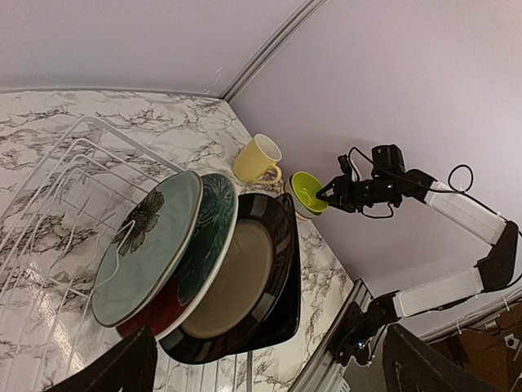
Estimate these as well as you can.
The plates seen at (236, 286) lies to the gripper's left.
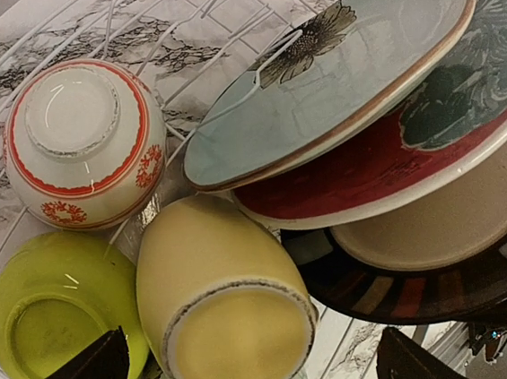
The mug lies to the gripper's left.
